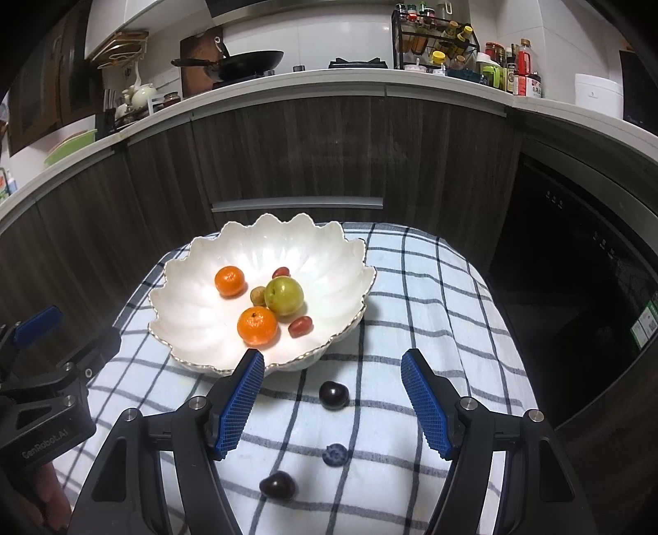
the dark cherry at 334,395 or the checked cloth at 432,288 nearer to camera the dark cherry
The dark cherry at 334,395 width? 0.029 m
